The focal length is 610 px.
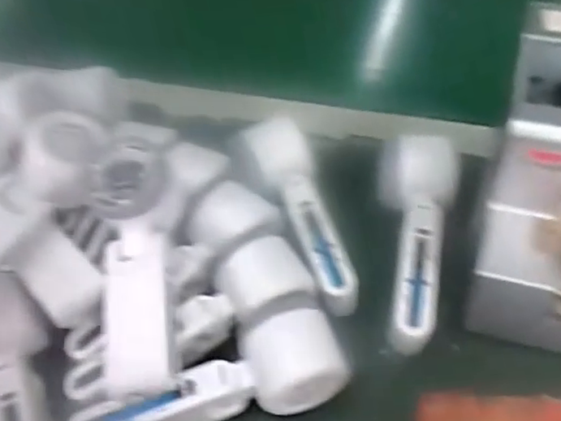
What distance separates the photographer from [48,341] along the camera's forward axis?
40.9cm

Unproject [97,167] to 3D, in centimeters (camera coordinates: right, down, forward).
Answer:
(-12.0, -2.8, 40.2)

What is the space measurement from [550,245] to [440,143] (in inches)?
4.70

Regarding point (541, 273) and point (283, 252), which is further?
point (283, 252)

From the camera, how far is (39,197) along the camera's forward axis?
1.330 ft

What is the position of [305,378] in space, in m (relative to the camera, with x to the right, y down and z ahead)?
(0.015, 0.103, 0.370)

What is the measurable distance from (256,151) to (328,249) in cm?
9.4

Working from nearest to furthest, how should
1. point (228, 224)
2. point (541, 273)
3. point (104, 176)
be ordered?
point (541, 273) < point (104, 176) < point (228, 224)

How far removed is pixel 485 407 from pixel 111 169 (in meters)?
0.273

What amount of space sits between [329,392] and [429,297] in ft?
0.289

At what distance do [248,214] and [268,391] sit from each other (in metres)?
0.135

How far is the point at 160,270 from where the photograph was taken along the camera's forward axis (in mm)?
385

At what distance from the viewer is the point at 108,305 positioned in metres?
0.369

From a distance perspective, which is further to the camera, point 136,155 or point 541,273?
point 136,155

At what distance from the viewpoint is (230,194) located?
0.443m

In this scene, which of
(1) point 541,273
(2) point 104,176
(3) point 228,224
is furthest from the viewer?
(3) point 228,224

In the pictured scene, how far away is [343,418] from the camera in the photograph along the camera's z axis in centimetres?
38.3

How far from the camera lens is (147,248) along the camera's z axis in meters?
0.394

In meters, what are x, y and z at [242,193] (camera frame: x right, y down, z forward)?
(-0.028, -0.013, 0.445)

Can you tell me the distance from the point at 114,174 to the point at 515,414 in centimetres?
28.6

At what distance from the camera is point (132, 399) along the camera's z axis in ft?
1.157

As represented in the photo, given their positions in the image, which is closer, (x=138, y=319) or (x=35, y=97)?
(x=138, y=319)

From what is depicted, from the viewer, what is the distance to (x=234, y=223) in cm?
44.3
